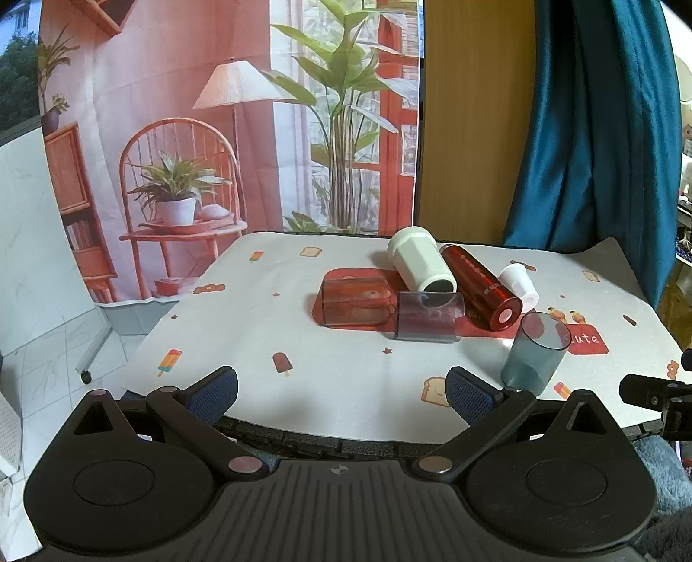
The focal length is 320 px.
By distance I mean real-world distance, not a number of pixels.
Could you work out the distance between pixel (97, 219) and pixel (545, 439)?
1224 mm
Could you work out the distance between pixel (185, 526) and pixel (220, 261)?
675 mm
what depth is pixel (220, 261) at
664 mm
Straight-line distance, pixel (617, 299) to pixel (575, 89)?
457 mm
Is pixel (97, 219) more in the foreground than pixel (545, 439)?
Nope
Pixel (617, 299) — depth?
505 mm
